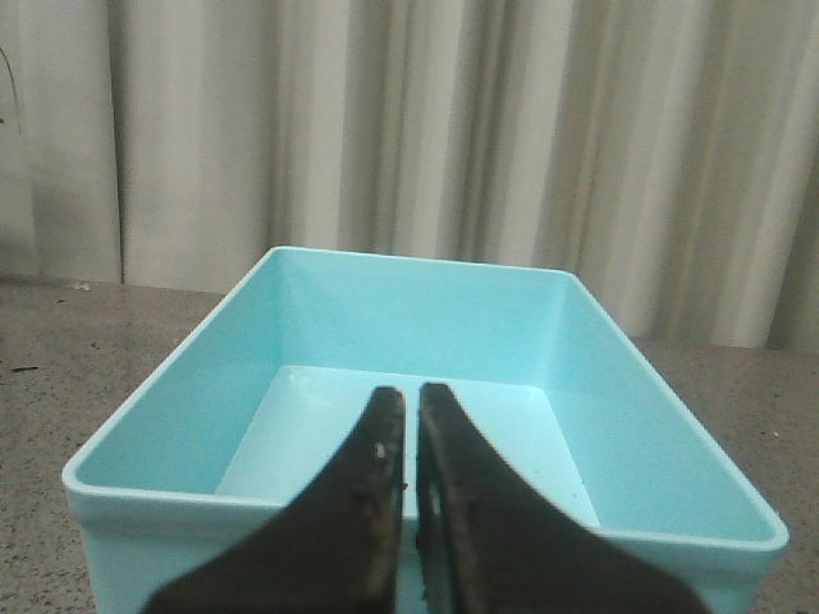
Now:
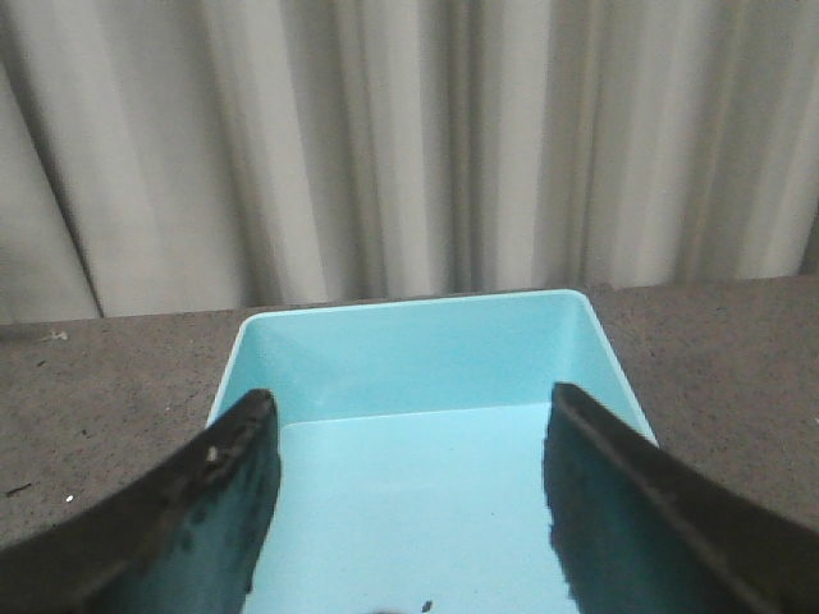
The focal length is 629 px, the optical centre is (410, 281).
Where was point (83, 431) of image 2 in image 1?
[93, 345]
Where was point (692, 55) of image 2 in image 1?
[681, 130]
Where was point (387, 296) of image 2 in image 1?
hidden
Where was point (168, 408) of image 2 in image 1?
[175, 343]
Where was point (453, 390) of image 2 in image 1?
[445, 356]
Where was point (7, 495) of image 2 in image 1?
[12, 371]
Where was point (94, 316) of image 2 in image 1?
[116, 281]
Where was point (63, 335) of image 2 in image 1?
[85, 287]
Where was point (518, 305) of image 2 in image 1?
[516, 276]
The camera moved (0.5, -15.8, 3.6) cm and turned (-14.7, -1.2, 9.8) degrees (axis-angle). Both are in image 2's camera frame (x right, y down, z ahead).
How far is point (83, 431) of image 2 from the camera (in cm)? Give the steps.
In image 1: (93, 345)
Lens distortion: small
Without the rotation = (93, 345) rotated by (14.7, 1.2, -9.8) degrees = (112, 235)
Parallax in y = 235 − 431 = -196 px
Pixels from centre = 235 − 281 = -46 px
Depth = (focal length × move down − pixels from centre × move ahead) / parallax = (629 × (-15.8) − (-46) × 3.6) / (-196) = (-9938.2 − (-165.6)) / (-196) = -9772.6 / (-196) = 49.9 cm
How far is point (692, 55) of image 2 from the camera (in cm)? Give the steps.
In image 1: (681, 130)
Lens distortion: small
Without the rotation = (681, 130) rotated by (14.7, 1.2, -9.8) degrees = (681, -111)
Parallax in y = -111 − 55 = -166 px
Pixels from centre = -111 − 281 = -392 px
Depth = (focal length × move down − pixels from centre × move ahead) / parallax = (629 × (-15.8) − (-392) × 3.6) / (-166) = (-9938.2 − (-1411.2)) / (-166) = -8527 / (-166) = 51.4 cm
